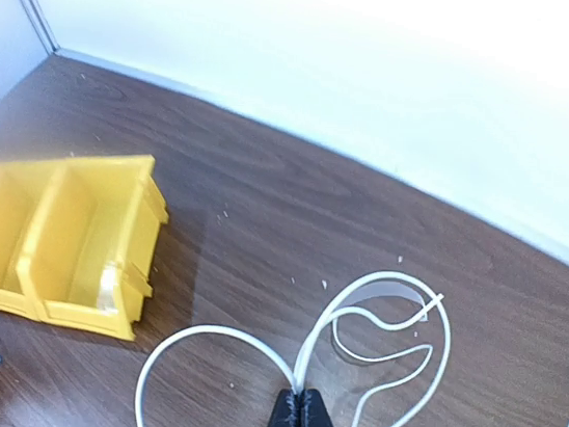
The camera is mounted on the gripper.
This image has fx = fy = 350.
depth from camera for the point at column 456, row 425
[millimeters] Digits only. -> 268
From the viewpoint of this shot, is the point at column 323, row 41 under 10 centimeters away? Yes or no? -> no
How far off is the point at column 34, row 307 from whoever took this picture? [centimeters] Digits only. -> 29.7
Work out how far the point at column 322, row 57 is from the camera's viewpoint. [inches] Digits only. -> 14.5
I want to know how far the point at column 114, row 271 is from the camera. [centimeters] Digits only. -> 28.3
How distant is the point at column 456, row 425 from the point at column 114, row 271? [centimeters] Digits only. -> 34.9
